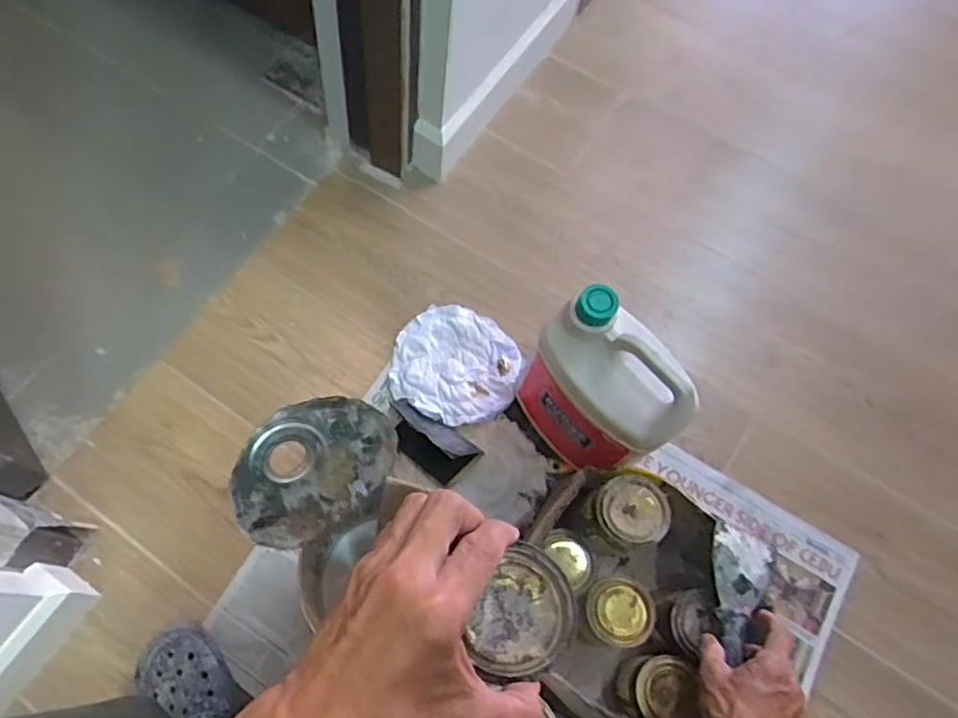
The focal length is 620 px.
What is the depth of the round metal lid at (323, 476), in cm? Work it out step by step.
Opposite edges: (231, 473), (391, 473)
Real span: about 14.2 cm
Apparent span = 391 - 231 = 160 px
Distance = focal length * real span / apparent span = 620 * 14.2 / 160 = 55.0 cm
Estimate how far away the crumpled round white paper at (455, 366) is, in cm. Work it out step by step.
Opposite edges: (389, 367), (523, 367)
Real span: about 18.4 cm
Apparent span = 523 - 389 = 134 px
Distance = focal length * real span / apparent span = 620 * 18.4 / 134 = 85.1 cm
